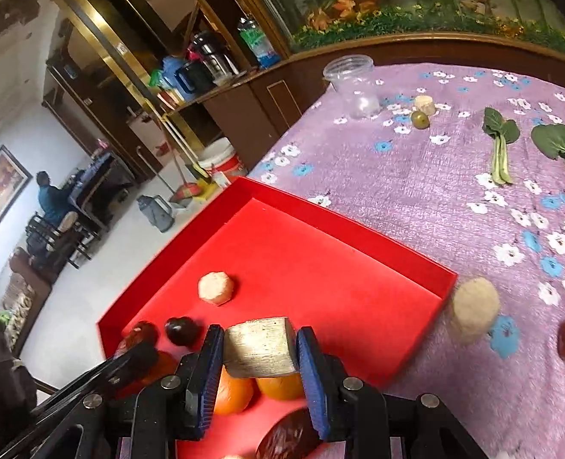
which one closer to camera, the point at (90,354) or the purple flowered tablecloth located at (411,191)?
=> the purple flowered tablecloth located at (411,191)
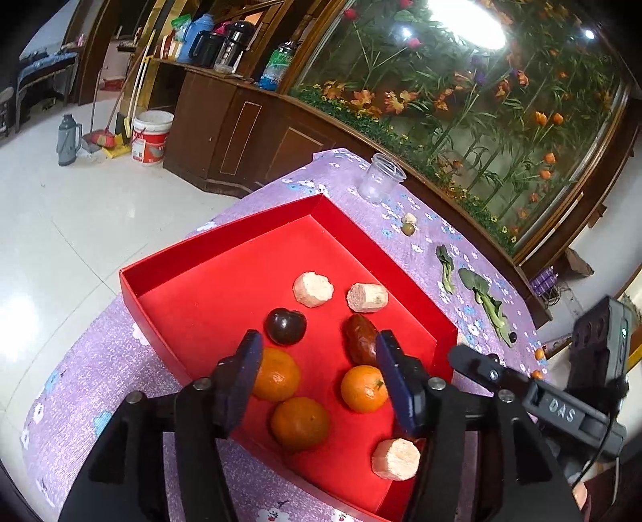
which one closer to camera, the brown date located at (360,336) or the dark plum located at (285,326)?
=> the dark plum
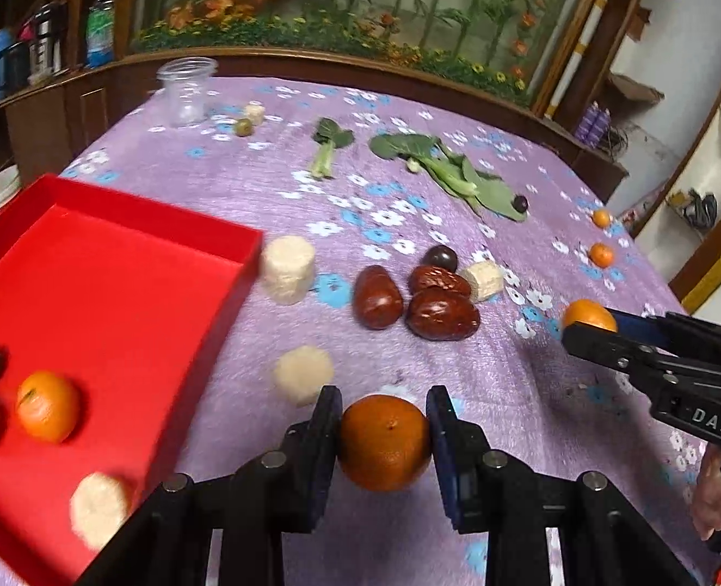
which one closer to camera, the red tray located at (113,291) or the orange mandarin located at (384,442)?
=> the orange mandarin
